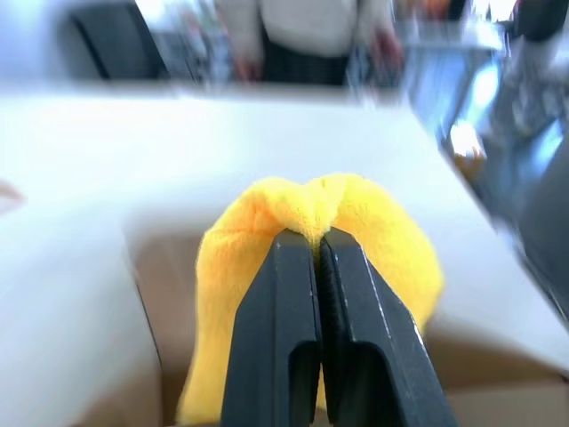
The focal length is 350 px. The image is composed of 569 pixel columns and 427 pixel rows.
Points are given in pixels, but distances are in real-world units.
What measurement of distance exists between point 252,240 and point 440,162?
16.94 inches

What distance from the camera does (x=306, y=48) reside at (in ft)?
2.96

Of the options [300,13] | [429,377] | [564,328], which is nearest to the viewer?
[429,377]

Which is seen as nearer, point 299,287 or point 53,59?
point 299,287

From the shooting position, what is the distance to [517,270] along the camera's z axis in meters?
0.31

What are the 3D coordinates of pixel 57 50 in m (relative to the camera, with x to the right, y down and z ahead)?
(-0.592, -0.429, 0.904)

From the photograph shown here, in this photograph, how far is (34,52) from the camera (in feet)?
2.78

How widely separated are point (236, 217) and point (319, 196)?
2.6 cm

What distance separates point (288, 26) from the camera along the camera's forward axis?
2.888ft

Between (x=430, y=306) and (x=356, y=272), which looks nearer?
(x=356, y=272)

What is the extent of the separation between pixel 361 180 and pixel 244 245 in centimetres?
4.8

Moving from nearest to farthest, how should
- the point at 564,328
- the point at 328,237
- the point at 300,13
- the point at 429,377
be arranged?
1. the point at 429,377
2. the point at 328,237
3. the point at 564,328
4. the point at 300,13

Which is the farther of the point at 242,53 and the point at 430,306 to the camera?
the point at 242,53

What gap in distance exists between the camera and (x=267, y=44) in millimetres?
904

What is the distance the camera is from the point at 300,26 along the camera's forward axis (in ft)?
2.89

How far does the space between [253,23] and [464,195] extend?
72.4 centimetres

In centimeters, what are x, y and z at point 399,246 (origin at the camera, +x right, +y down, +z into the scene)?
(3.7, 1.1, 11.3)

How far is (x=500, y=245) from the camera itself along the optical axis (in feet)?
1.11

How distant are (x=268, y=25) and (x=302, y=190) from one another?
914 mm

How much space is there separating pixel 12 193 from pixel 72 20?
0.78 m

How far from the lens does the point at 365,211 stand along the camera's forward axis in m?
0.11

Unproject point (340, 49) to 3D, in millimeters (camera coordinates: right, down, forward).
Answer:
(147, -434, 915)

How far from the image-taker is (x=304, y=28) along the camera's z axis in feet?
2.90
